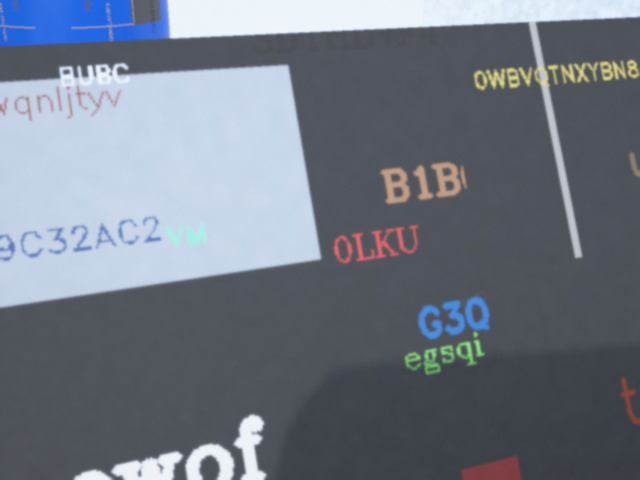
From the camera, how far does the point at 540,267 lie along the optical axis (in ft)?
0.345

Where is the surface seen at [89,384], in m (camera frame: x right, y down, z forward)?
(-0.026, 0.016, 0.085)

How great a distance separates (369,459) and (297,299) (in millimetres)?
22

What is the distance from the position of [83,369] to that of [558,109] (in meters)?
0.074

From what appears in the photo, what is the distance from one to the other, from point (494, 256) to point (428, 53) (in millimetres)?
29

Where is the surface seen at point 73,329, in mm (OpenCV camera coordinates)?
(-28, 10, 85)

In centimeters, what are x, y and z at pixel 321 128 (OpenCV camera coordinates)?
(0.0, -1.4, 9.8)

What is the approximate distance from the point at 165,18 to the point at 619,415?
0.272 m

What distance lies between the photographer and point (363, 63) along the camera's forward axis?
101 millimetres

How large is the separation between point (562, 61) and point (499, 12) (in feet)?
15.508

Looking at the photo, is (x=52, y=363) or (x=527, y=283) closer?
(x=52, y=363)

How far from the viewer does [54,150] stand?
0.087 m

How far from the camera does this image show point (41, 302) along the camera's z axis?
0.085 meters

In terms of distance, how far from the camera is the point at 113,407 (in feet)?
0.280

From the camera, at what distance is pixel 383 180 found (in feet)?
0.327

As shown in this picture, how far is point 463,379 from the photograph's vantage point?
9.9cm

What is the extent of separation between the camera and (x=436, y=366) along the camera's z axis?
9.8cm

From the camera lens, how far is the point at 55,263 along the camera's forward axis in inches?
3.37

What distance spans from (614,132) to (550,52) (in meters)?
0.015
